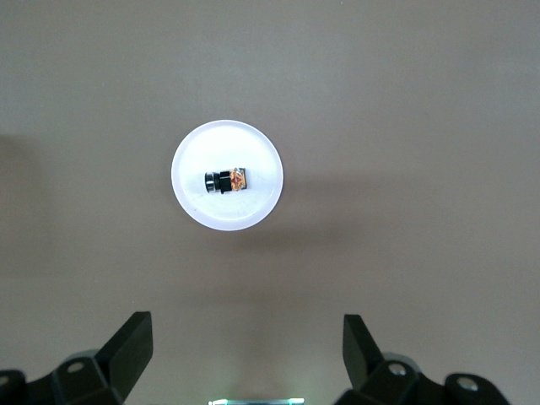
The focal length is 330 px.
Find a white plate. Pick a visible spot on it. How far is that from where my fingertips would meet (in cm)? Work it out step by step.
Where the fingertips would meet: pixel (250, 322), depth ≈ 16.4 cm
White plate: pixel (222, 145), depth ≈ 53.7 cm
Forward = object depth - fingertip depth = 53.7 - 16.4 = 37.3 cm
Right of the fingertips ≈ -7.1 cm
Down from the fingertips ≈ -15.5 cm
Total distance = √(forward² + right² + down²) = √(37.3² + (-7.1)² + (-15.5)²) = 41.0 cm
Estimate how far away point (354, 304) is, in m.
0.60
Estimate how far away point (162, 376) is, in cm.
64.1
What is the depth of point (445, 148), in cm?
53.9
